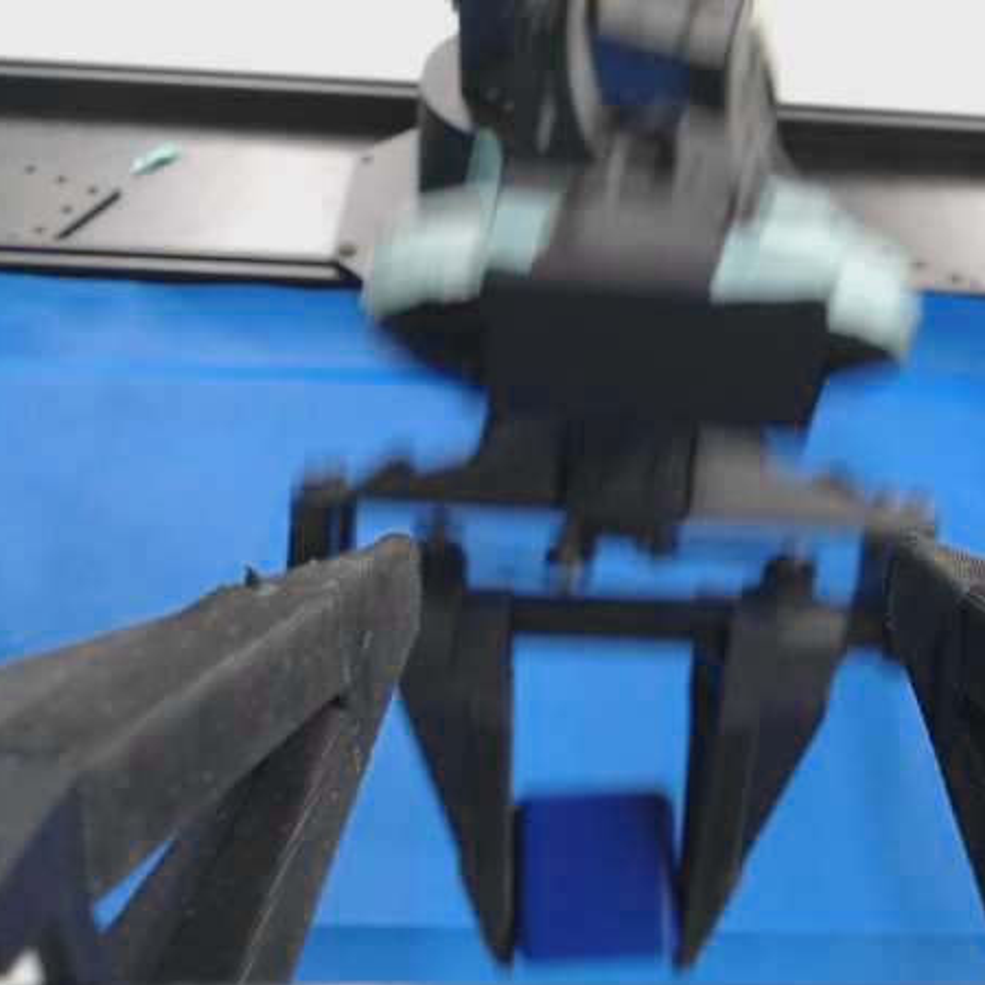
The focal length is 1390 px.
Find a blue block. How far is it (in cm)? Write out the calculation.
Position in the image: (594, 876)
Edge pixels: (596, 793), (596, 962)
Apparent size = 962 - 793 = 169 px
Physical size ≈ 3.3 cm
Depth = focal length × physical size / apparent size = 1390 × 3.3 / 169 = 27.1 cm
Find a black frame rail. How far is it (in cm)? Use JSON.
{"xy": [217, 95], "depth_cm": 75.2}
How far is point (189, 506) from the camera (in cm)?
56.6
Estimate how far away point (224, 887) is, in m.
0.129
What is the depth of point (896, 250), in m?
0.715
